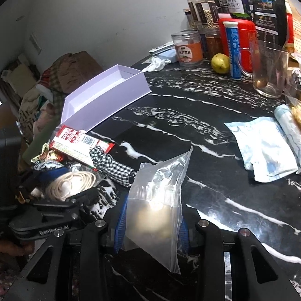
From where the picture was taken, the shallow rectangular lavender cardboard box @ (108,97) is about 29.1 cm away.
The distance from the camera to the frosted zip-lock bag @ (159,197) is 10.5 cm.
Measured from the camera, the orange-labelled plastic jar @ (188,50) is 32.9 cm away.
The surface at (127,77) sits 41.6 cm from the camera.
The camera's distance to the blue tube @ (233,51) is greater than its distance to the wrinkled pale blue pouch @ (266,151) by 7.4 cm.
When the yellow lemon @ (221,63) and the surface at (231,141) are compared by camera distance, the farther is the yellow lemon @ (221,63).
